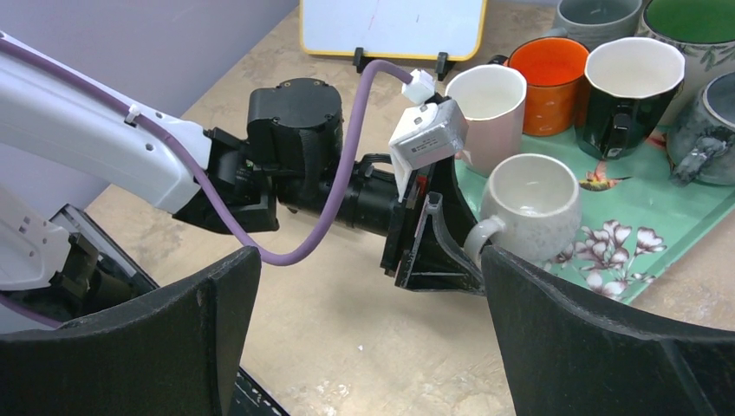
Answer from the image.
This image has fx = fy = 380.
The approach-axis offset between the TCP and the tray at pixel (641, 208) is 171 mm.
